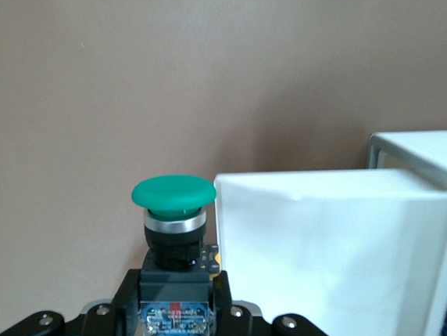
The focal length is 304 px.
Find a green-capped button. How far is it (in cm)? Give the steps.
Pixel: (174, 194)
Endpoints: (131, 196), (215, 196)
Size in the image = 215 - 131 = 84 px
Actual size ≈ 3.7 cm
Distance = focal length · actual size / size in the image = 304 · 3.7 / 84 = 13.4 cm
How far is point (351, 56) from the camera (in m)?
0.304
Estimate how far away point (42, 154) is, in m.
0.378
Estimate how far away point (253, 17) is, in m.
0.300
